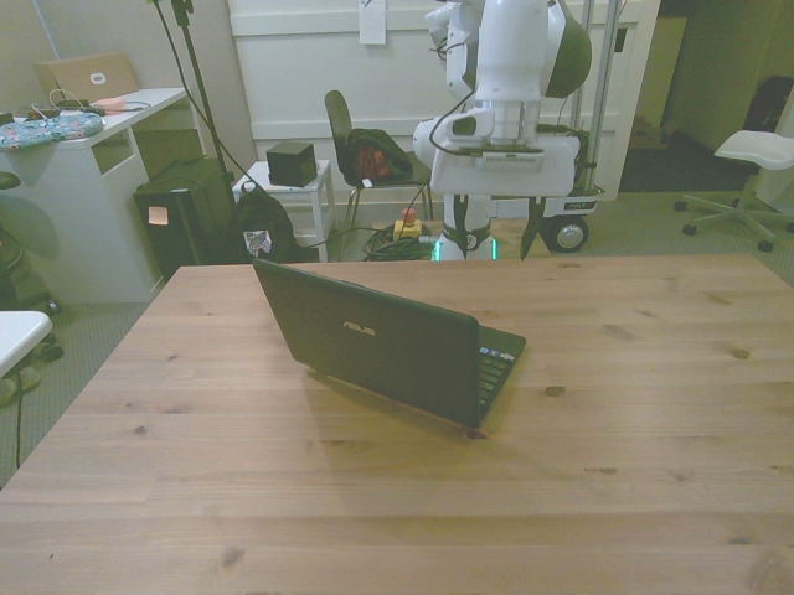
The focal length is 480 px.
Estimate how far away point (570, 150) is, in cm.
63.5
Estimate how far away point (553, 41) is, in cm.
64.5
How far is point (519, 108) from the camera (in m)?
0.596
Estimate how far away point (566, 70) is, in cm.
65.5
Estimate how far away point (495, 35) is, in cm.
57.4
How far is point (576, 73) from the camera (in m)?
0.657
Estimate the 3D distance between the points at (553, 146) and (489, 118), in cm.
9.8
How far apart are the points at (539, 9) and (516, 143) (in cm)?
15.0
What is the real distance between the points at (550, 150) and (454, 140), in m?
0.128
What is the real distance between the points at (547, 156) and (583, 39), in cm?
16.6
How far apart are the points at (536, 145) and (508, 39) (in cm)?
13.5
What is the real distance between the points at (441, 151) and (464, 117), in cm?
5.3
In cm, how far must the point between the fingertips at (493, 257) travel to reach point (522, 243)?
4.7
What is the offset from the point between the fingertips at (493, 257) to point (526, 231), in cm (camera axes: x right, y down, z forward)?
4.2, -3.5, -3.0
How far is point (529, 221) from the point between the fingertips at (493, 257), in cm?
7.4
